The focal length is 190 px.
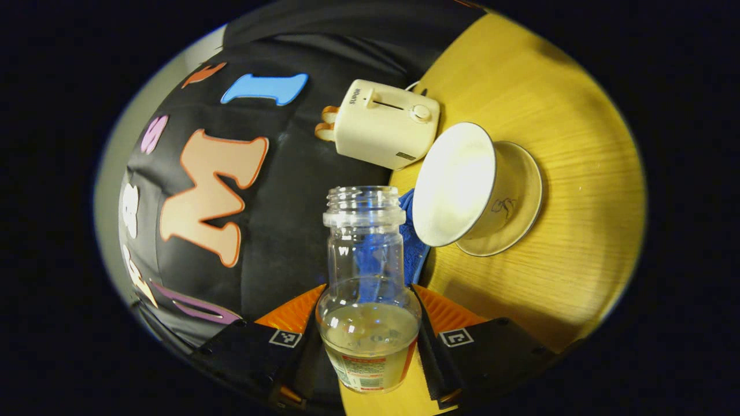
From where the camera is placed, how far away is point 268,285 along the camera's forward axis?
392 mm

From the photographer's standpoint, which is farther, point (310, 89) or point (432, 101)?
point (310, 89)

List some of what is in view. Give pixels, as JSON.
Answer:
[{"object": "clear uncapped plastic water bottle", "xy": [367, 289]}]

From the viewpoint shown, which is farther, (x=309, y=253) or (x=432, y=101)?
(x=309, y=253)

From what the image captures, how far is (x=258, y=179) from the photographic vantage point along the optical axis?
371mm

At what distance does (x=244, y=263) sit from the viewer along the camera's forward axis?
1.211 ft

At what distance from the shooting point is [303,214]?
0.40 meters

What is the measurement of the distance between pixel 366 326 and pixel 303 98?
55.3cm

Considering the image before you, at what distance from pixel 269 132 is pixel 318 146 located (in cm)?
14.4

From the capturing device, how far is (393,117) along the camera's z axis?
21.7cm

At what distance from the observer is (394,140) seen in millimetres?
238

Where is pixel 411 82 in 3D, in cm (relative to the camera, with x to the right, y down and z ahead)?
(13.5, -46.2, 43.8)

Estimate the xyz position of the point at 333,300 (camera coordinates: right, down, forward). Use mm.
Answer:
(-19, 55, 89)

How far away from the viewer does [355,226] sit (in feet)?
0.28

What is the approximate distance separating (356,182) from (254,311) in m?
0.50

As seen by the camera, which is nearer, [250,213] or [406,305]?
[406,305]

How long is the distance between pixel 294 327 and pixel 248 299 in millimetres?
466

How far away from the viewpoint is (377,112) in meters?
0.21
